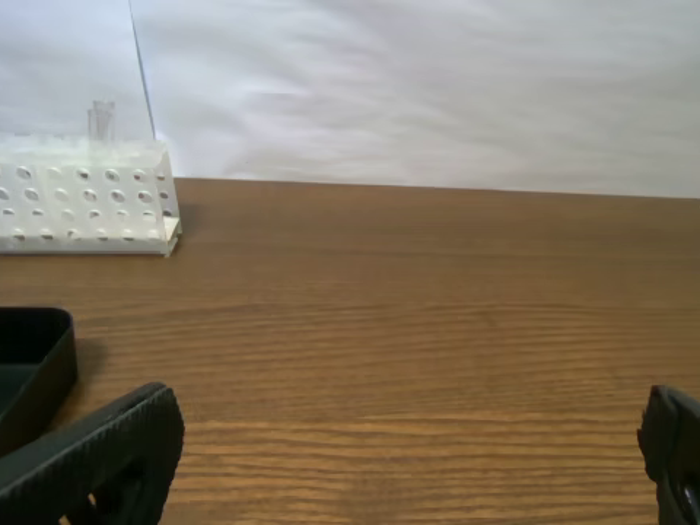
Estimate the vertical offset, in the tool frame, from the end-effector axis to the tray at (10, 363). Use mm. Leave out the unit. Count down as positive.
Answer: 134
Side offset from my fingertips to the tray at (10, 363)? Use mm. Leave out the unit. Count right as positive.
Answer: -271
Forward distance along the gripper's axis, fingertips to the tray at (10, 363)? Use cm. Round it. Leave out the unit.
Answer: 17
